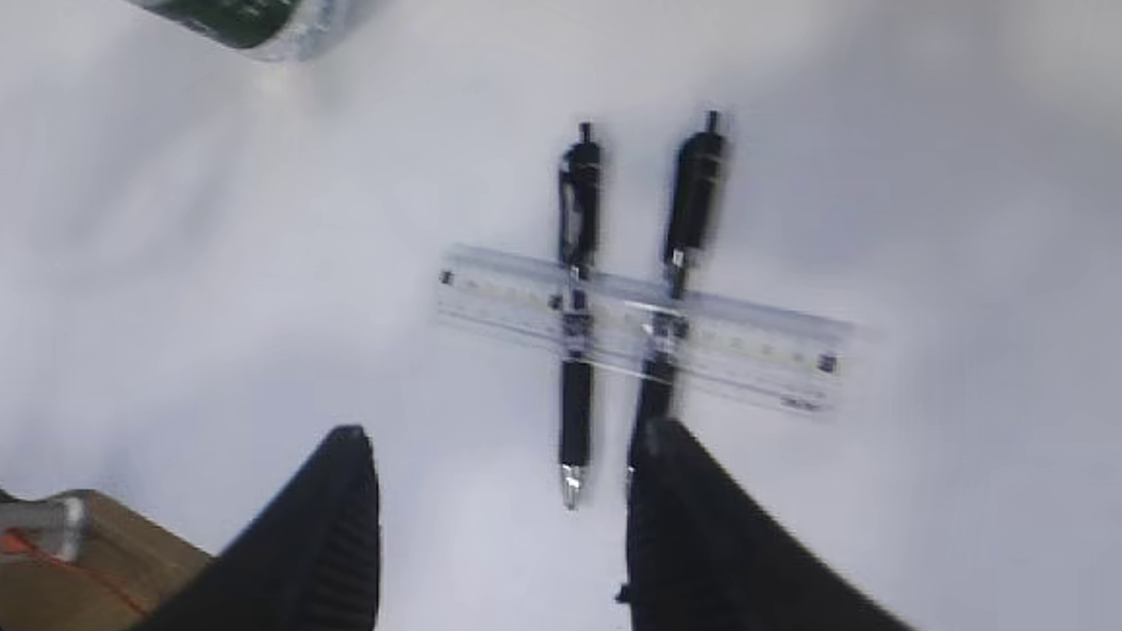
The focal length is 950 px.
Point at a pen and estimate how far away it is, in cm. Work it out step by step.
Location: (581, 166)
Edge pixels: (567, 507), (581, 125)
Size in pixels = sqrt((581 - 567)^2 + (507 - 125)^2) = 382 px
Actual size ≈ 14.6 cm
Distance = focal length * actual size / size in pixels = 950 * 14.6 / 382 = 36.3 cm
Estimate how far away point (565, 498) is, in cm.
35.4
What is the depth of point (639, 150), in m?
0.36
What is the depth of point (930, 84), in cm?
31.8
